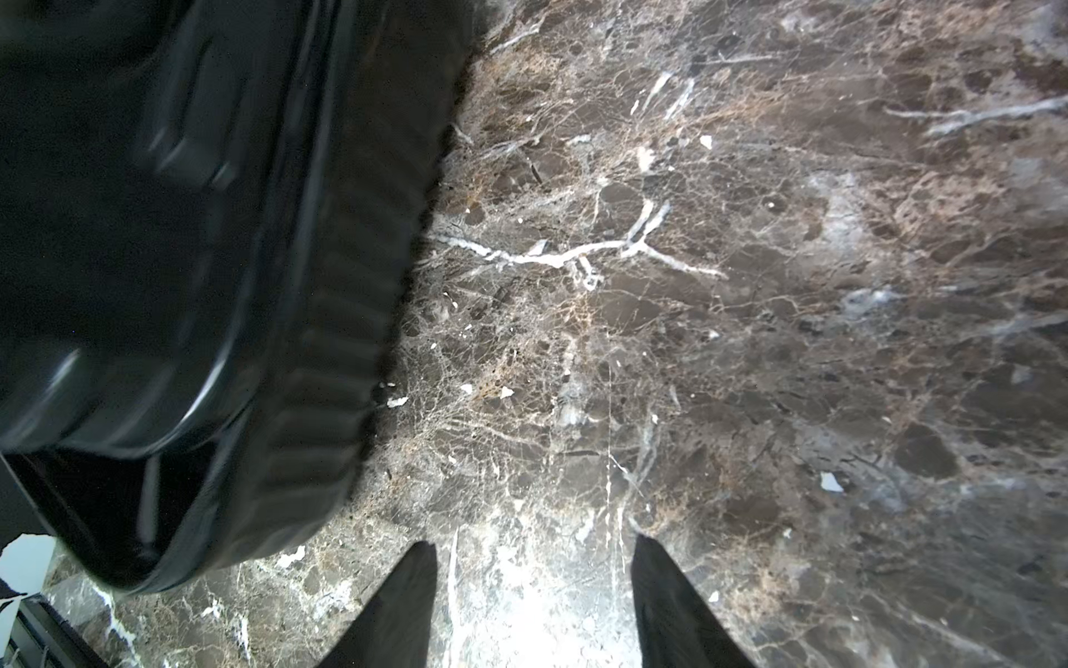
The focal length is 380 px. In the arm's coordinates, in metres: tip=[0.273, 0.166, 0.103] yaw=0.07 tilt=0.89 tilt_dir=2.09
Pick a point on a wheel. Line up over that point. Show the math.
Wheel: pixel (231, 474)
Where the gripper would land: (623, 518)
Gap right in the image: about -0.154 m
Gap up in the image: about 0.017 m
Image right, in the arm's axes = (cos(yaw), sin(yaw)) = (cos(0.07), sin(0.07)) = (0.998, 0.070)
Image up, in the arm's axes = (-sin(yaw), cos(yaw)) = (-0.070, 0.998)
Move = gap right * image right + gap up * image up = -0.154 * (0.998, 0.070) + 0.017 * (-0.070, 0.998) = (-0.155, 0.006) m
New position = tip + move = (0.273, 0.166) + (-0.155, 0.006) = (0.118, 0.172) m
Distance to move = sqrt((-0.155)^2 + 0.006^2) = 0.155 m
Lined up already (within 0.02 m)? 0.155 >= 0.02, so no
